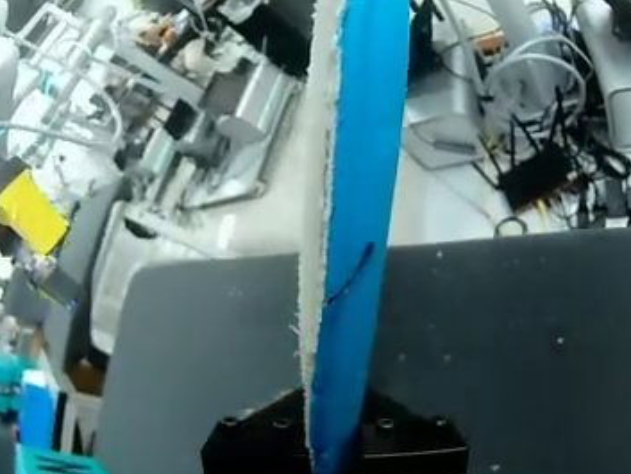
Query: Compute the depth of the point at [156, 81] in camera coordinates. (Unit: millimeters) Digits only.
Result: 1845
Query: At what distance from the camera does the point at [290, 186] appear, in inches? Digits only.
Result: 68.4
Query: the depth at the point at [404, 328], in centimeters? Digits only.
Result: 23.8
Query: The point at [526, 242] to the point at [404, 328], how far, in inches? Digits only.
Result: 3.8
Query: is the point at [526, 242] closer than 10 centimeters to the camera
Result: No.
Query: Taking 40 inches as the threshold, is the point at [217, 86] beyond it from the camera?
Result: Yes.
